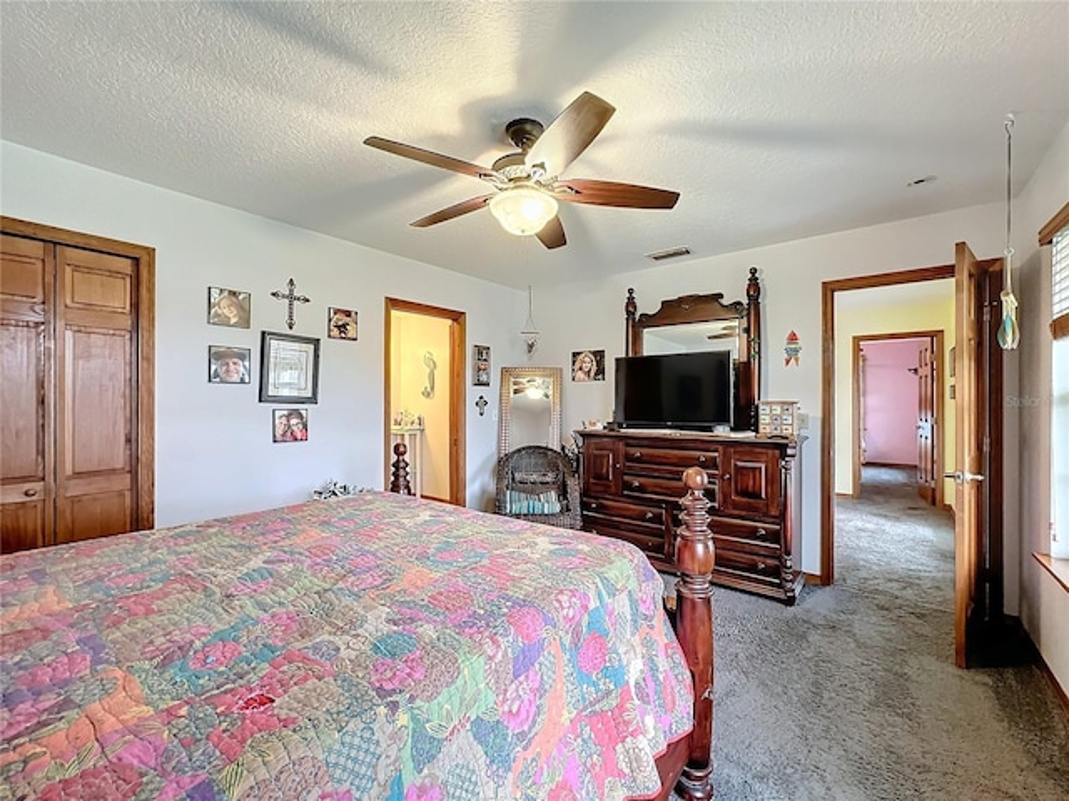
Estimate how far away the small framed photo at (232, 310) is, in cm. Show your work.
Opposite edges: (207, 308), (251, 308)
Real size: about 28.0 cm
Apparent size = 251 - 207 = 44 px
Focal length: about 500 px
Depth = focal length * real size / apparent size = 500 * 28.0 / 44 = 318.2 cm
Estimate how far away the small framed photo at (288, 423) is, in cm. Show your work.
Opposite edges: (272, 425), (308, 425)
Real size: about 24.8 cm
Apparent size = 308 - 272 = 36 px
Depth = focal length * real size / apparent size = 500 * 24.8 / 36 = 344.4 cm
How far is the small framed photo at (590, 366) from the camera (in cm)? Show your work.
Opposite edges: (570, 366), (605, 366)
Real size: about 34.3 cm
Apparent size = 605 - 570 = 35 px
Depth = focal length * real size / apparent size = 500 * 34.3 / 35 = 490.0 cm
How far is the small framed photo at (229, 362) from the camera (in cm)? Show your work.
Opposite edges: (208, 364), (250, 364)
Real size: about 26.9 cm
Apparent size = 250 - 208 = 42 px
Depth = focal length * real size / apparent size = 500 * 26.9 / 42 = 320.2 cm
